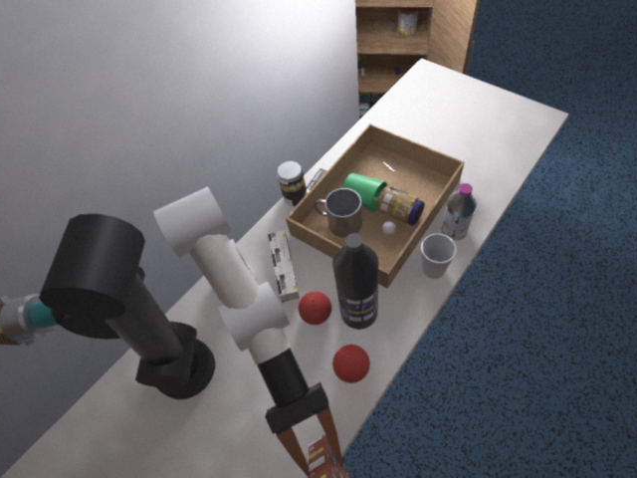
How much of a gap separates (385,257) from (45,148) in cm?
79.6

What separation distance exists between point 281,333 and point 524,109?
1094 millimetres

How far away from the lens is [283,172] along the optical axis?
3.665 feet

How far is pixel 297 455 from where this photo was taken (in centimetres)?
68.3

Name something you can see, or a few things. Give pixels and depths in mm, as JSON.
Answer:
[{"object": "box", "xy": [283, 267], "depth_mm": 1056}, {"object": "jar", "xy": [292, 182], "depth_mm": 1117}, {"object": "cup", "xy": [438, 253], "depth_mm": 1035}, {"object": "bottle", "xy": [356, 282], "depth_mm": 791}]

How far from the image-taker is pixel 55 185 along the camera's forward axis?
101.1 cm

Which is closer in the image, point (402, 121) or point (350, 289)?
point (350, 289)

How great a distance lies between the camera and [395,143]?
1233 millimetres

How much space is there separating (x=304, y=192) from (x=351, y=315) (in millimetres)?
396

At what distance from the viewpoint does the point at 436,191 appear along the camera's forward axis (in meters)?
1.173

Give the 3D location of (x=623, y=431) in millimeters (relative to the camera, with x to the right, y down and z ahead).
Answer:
(992, 627, 1336)

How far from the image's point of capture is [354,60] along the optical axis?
171.5 centimetres

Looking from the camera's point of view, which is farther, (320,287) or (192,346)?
(320,287)

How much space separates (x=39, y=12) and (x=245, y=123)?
0.640 meters

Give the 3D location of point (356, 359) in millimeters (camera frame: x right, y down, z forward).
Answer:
(79, 247, 876)

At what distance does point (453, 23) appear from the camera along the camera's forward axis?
1.569 meters

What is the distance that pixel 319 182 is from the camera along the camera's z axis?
3.752 feet
